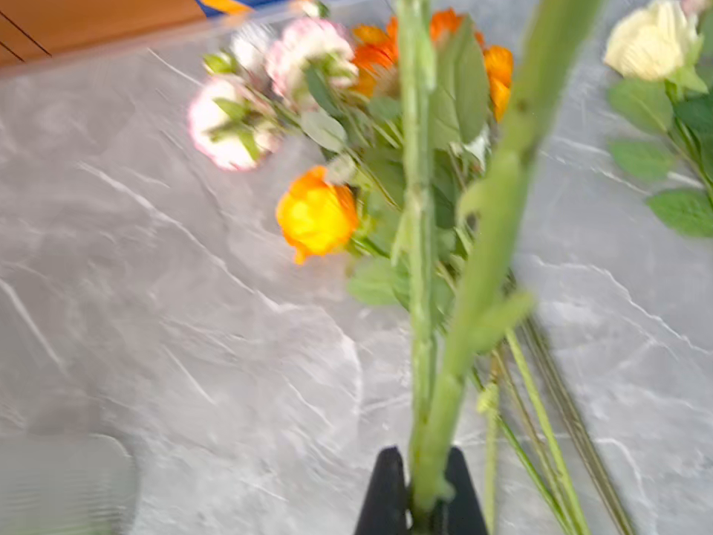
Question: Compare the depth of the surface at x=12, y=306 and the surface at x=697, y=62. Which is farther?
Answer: the surface at x=12, y=306

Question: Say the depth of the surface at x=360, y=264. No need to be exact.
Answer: 40 centimetres

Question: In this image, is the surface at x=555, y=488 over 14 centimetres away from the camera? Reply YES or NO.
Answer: YES

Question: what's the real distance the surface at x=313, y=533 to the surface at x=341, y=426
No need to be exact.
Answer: 6 centimetres

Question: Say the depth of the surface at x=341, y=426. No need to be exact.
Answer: 37 centimetres

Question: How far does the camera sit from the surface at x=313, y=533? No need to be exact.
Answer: 36 centimetres

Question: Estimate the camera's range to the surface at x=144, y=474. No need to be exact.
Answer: 41 centimetres

